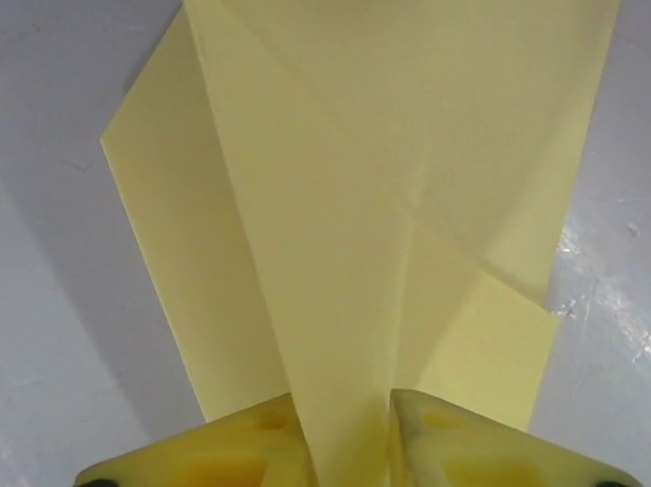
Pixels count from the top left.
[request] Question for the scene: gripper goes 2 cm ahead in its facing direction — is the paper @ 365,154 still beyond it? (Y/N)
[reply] Y
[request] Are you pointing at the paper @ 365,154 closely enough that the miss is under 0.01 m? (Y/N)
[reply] N
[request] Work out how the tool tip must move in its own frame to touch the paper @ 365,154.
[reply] right by 0.2 cm, up by 2.8 cm and forward by 4.9 cm
